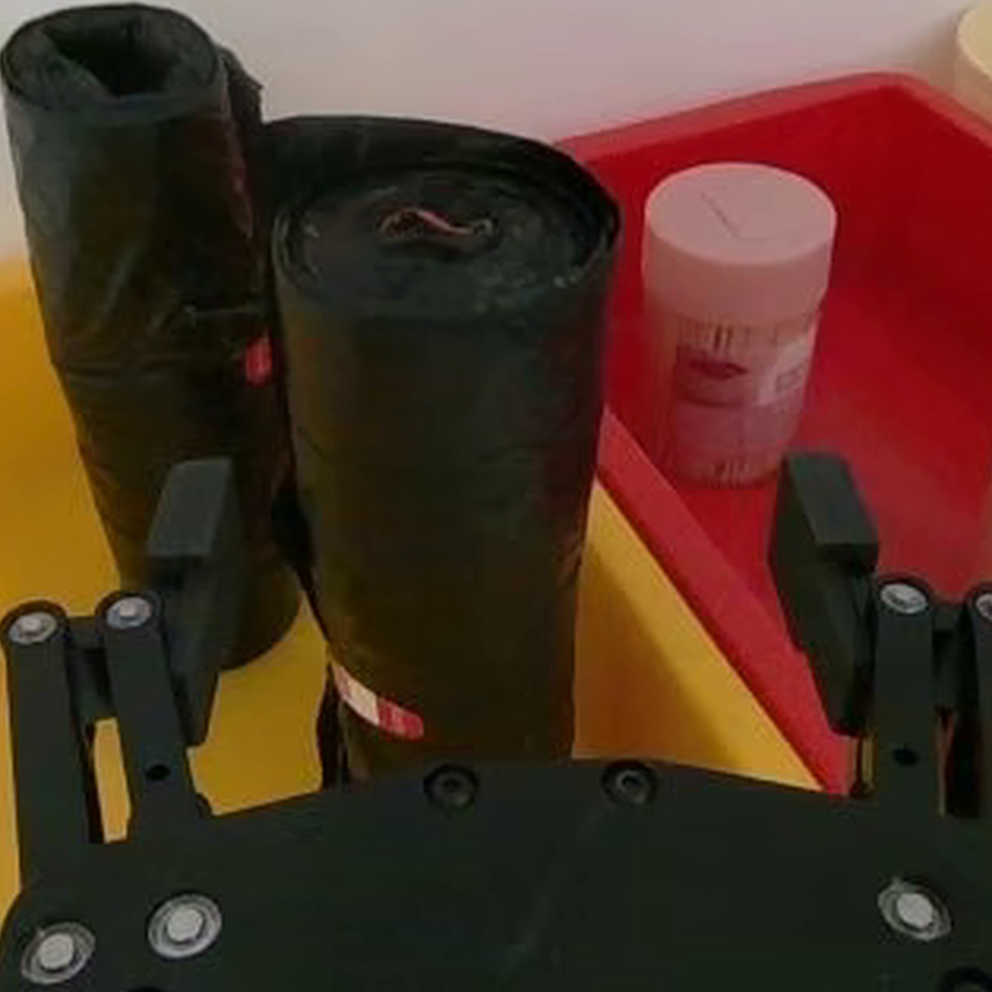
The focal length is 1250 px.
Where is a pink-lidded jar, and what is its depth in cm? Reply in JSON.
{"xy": [737, 232], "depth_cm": 33.8}
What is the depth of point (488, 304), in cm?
16.6
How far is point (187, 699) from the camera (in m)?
0.149
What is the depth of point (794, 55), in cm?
44.3
